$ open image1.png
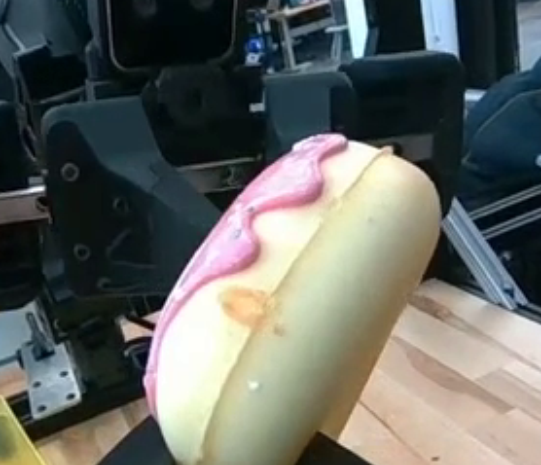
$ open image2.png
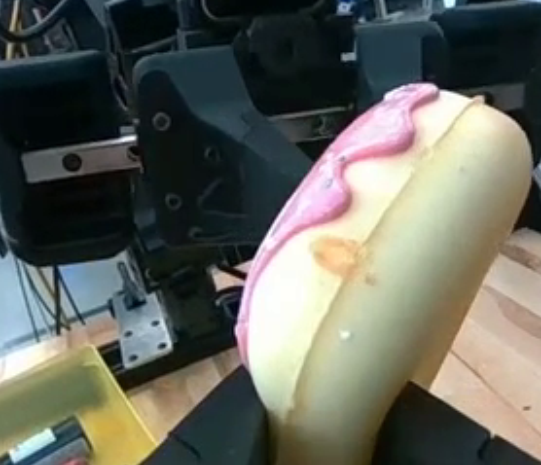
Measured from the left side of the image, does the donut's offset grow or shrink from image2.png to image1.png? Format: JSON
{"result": "shrink"}
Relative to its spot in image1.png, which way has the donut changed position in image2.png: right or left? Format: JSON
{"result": "right"}
